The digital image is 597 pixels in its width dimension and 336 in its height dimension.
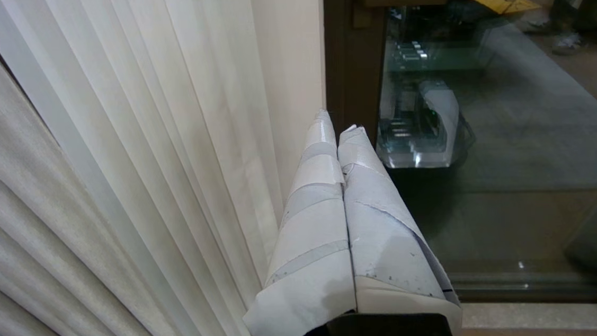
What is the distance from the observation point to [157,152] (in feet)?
1.50

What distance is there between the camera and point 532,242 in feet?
3.21

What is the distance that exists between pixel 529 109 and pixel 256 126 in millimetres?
566

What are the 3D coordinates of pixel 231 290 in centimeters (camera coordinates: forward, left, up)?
(67.8, 13.0, -24.2)

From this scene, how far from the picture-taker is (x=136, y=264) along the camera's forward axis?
596 mm

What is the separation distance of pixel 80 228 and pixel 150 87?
0.822 ft

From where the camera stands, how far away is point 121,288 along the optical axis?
640 millimetres

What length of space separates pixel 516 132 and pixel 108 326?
947 millimetres

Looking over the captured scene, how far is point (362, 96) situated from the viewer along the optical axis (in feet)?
2.04

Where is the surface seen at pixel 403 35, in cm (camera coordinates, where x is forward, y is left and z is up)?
(59.3, -18.6, 23.0)

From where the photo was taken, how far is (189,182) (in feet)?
1.59

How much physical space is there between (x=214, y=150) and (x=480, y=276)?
3.483 ft

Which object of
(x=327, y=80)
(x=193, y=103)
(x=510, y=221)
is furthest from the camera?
(x=510, y=221)

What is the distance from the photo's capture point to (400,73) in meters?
0.64

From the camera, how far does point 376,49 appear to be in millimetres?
559

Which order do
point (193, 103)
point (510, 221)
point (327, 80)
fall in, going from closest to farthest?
point (193, 103)
point (327, 80)
point (510, 221)

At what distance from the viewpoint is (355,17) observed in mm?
517

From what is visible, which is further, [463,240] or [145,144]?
[463,240]

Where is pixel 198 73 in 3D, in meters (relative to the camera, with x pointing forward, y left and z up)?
(0.427, 0.122, 0.116)

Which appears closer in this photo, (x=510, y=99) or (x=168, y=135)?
(x=168, y=135)

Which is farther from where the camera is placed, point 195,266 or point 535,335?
point 535,335

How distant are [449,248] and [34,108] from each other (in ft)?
3.39

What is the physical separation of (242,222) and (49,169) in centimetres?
26.8
